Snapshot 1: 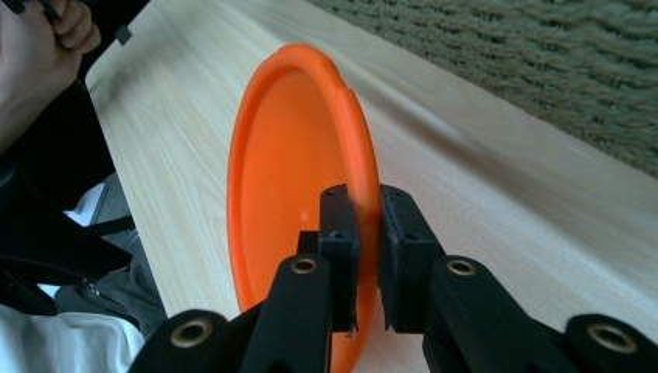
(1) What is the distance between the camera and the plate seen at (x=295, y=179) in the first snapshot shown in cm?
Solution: 17.2
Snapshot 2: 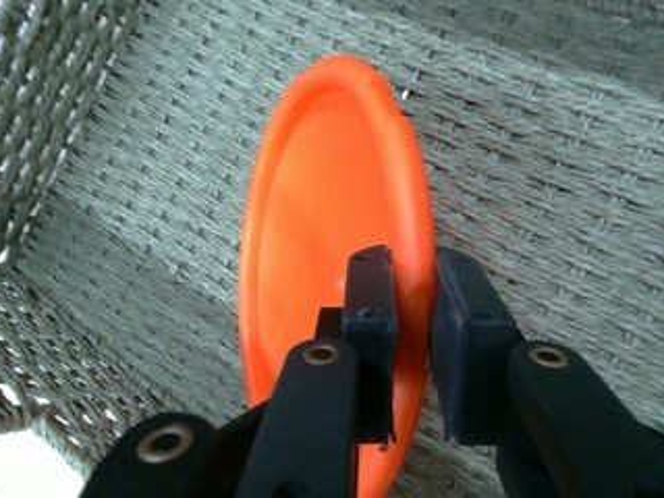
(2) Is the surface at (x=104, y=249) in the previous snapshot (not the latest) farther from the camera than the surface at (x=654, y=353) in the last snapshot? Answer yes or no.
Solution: Yes.
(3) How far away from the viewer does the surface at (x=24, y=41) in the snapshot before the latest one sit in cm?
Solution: 32.8
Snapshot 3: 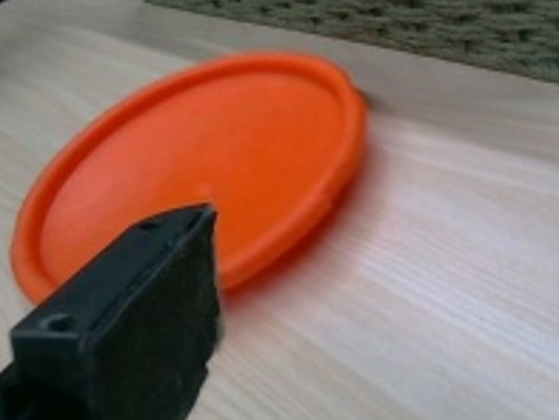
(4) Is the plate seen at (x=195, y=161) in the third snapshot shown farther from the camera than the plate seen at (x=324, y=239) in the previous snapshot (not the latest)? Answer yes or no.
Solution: Yes.
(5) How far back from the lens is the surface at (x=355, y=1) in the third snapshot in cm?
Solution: 29.4
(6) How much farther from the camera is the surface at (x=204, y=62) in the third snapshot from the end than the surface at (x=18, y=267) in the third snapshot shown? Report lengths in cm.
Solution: 9.4
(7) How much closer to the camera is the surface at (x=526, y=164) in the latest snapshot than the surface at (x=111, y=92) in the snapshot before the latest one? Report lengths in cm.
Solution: 8.2
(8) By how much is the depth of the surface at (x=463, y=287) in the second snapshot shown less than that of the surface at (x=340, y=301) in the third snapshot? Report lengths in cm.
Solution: 11.8
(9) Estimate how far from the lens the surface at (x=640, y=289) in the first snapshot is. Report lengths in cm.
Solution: 12.7
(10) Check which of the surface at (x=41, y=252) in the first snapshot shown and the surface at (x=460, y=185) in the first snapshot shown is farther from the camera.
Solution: surface at (x=41, y=252) in the first snapshot shown
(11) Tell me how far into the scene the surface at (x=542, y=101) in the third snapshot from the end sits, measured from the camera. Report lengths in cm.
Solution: 15.8
